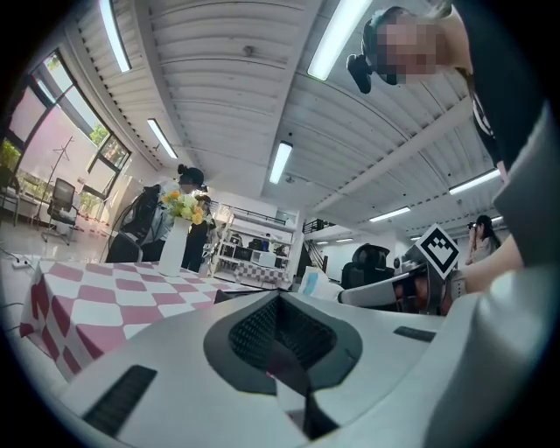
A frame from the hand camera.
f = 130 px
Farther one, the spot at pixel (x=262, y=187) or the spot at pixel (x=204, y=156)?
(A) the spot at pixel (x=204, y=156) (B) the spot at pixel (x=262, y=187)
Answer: (B) the spot at pixel (x=262, y=187)
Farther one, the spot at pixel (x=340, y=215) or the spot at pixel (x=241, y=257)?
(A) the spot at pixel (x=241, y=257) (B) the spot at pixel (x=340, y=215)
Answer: (B) the spot at pixel (x=340, y=215)
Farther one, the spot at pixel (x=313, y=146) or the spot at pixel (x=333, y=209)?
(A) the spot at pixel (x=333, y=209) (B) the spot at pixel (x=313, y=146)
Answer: (A) the spot at pixel (x=333, y=209)
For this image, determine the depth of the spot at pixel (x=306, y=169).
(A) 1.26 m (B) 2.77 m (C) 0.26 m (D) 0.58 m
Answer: (B) 2.77 m
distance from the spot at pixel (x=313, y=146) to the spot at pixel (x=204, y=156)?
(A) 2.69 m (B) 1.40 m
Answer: (A) 2.69 m
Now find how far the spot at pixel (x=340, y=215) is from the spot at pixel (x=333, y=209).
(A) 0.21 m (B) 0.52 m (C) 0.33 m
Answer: (B) 0.52 m
